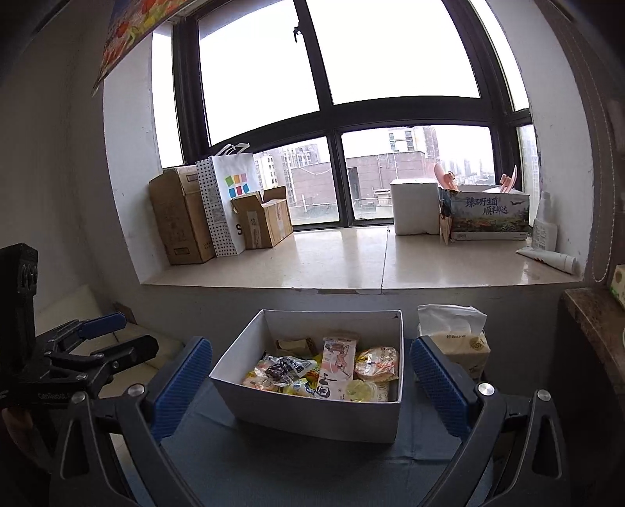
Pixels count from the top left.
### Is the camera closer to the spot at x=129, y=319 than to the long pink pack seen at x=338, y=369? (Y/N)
N

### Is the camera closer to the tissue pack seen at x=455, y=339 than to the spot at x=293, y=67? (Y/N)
Y

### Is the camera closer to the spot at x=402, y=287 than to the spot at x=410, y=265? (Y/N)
Y

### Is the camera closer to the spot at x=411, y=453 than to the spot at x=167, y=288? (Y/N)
Y

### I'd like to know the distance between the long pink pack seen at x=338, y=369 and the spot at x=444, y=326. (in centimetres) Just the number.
20.3

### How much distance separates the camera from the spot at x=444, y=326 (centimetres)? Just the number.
36.9

